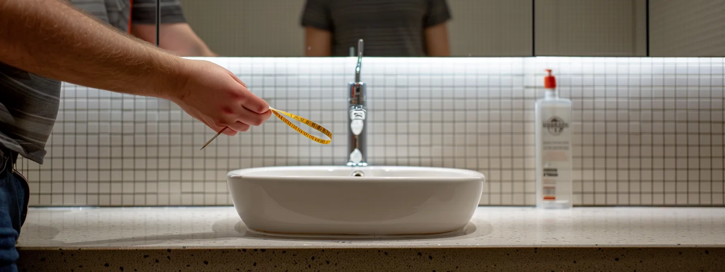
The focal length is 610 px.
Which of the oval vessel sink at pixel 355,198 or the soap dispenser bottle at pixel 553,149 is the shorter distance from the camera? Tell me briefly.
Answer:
That would be the oval vessel sink.
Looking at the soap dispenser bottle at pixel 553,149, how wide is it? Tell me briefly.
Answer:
Approximately 8 centimetres.
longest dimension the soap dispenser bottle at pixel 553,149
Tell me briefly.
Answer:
Around 31 centimetres long.
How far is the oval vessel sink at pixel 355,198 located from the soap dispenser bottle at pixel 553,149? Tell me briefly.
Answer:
That's roughly 58 centimetres.
